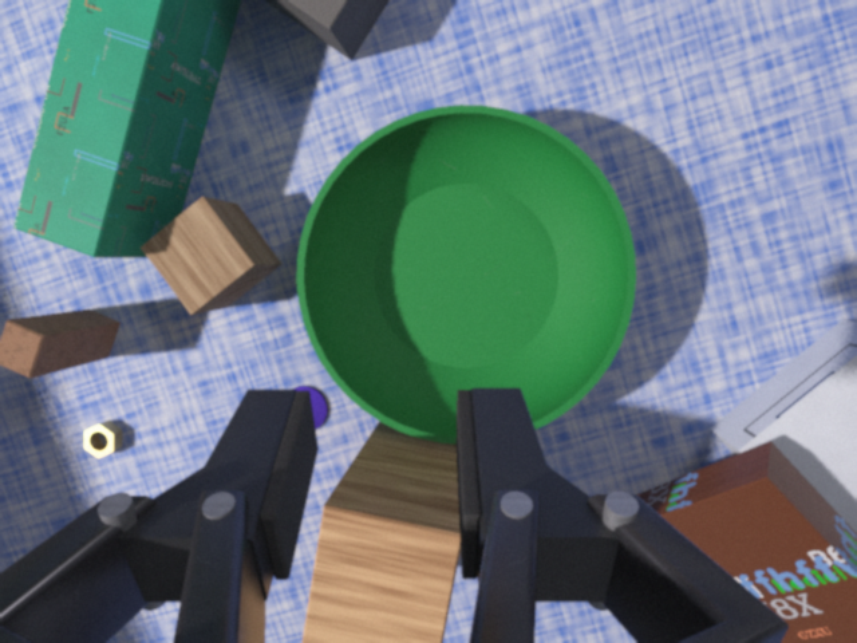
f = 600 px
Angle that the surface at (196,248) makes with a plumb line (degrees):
90
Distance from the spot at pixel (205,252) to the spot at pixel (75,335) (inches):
3.1
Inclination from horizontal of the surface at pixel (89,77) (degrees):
0
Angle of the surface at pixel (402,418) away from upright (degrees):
11
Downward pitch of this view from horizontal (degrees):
82
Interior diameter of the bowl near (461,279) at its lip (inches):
5.5
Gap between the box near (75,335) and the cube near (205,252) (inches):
2.0
